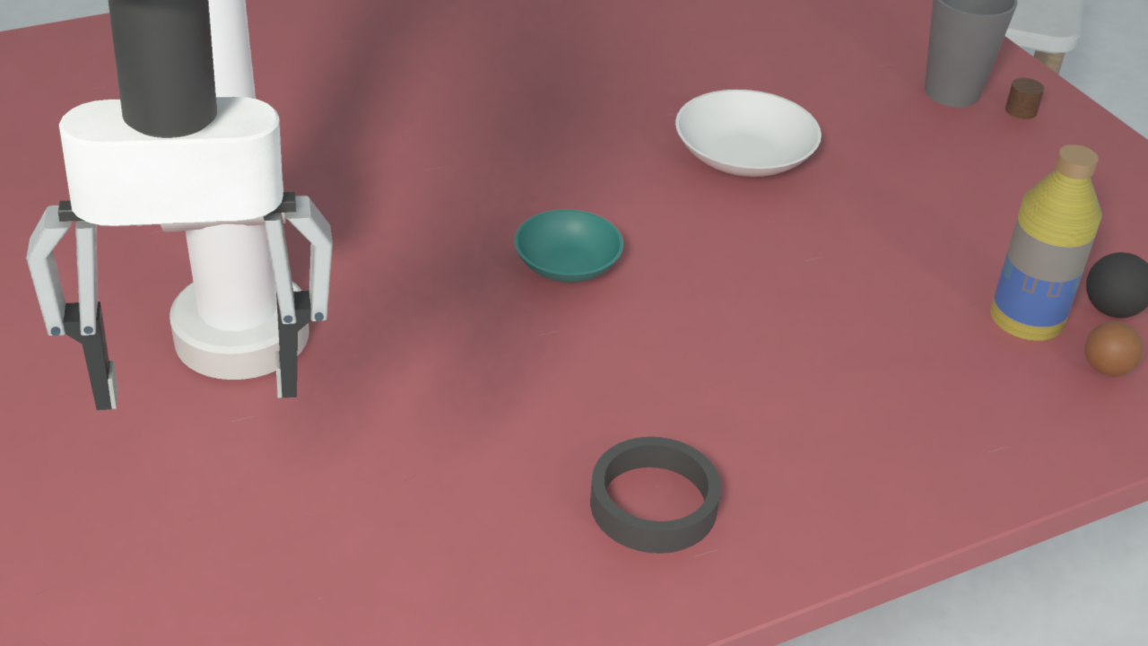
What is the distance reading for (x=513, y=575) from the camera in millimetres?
1016

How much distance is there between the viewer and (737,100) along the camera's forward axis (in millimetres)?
1468

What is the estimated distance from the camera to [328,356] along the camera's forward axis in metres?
1.182

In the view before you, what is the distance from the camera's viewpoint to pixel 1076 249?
117.6 centimetres

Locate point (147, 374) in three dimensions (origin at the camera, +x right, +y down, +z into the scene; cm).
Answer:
(-33.8, 4.1, 115.6)

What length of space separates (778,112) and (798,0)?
0.286 metres

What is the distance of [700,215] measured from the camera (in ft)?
4.442

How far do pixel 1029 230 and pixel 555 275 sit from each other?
0.390m

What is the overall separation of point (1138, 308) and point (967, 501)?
0.277 metres

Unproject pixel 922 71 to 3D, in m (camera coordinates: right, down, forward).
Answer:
(0.377, -0.272, 1.576)

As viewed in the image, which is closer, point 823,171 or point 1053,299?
point 1053,299

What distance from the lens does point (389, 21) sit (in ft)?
5.275

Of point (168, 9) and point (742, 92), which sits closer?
point (168, 9)

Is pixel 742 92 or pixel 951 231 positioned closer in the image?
pixel 951 231

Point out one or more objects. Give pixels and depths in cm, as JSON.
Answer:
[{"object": "bowl", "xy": [748, 132], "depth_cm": 146.0}, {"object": "ball", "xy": [1118, 284], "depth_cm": 122.8}]

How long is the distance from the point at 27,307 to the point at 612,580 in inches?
21.80

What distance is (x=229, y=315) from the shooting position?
1137 mm

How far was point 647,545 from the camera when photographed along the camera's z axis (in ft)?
3.388
